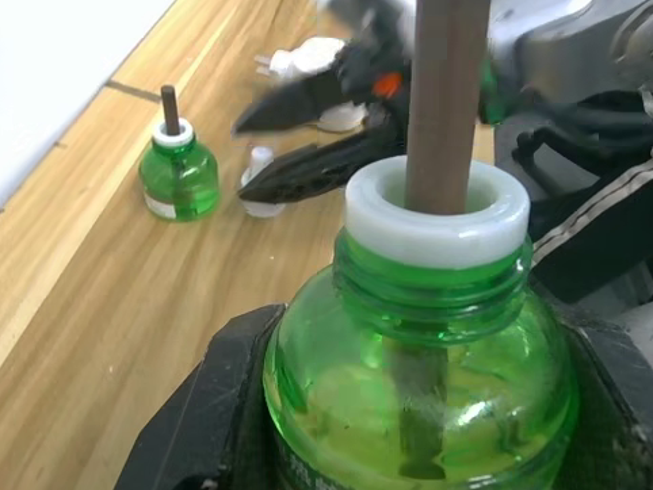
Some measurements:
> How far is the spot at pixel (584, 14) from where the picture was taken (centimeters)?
23.4 centimeters
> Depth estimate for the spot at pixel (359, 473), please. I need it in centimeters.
6.3 centimeters
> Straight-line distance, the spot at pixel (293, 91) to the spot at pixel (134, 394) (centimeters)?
16.3 centimeters
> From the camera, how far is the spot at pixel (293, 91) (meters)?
0.272 meters
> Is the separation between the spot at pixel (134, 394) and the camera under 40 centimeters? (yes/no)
yes
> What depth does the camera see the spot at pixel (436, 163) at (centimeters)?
6.4 centimeters
